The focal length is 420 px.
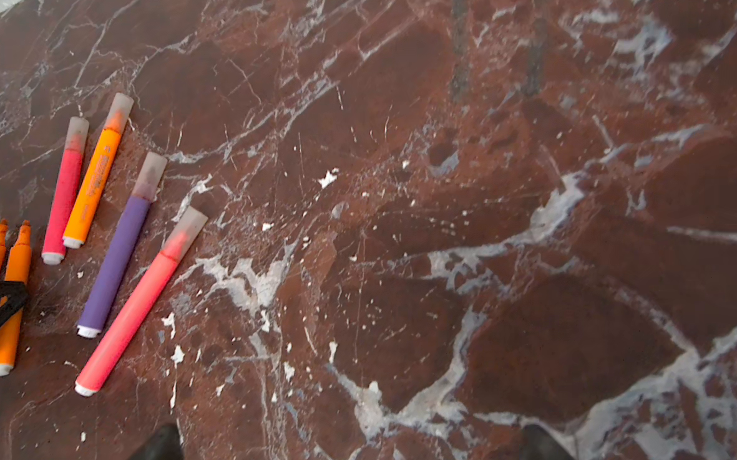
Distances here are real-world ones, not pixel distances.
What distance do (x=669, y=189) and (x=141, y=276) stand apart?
32.3 centimetres

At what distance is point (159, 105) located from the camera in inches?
14.06

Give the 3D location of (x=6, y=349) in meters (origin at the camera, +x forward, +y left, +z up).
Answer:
(0.311, 0.277, -0.085)

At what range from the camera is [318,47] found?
1.022ft

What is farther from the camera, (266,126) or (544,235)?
(266,126)

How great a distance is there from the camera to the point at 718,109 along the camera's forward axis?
206mm

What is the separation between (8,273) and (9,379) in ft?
0.26

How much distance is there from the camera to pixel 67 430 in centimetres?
27.9

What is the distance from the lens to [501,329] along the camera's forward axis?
0.21 meters

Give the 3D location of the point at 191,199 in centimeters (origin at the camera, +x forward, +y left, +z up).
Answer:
(30.7, 13.3, 2.2)

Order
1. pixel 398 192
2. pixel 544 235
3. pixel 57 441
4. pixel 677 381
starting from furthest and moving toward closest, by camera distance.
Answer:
pixel 57 441 → pixel 398 192 → pixel 544 235 → pixel 677 381

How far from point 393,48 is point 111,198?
255mm

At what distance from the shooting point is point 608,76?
22.9 centimetres

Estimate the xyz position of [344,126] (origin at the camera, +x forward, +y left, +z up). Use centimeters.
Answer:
(27.9, 1.7, 6.6)

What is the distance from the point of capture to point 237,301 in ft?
0.87

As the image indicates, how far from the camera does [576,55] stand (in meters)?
0.24

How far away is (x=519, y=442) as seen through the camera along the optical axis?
0.19 meters

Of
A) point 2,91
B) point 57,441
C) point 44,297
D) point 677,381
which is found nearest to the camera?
point 677,381

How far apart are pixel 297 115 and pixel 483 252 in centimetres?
15.9

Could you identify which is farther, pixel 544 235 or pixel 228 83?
pixel 228 83

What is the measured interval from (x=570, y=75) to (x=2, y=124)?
0.57 metres

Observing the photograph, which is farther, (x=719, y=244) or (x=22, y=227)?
(x=22, y=227)

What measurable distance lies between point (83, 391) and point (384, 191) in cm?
22.8
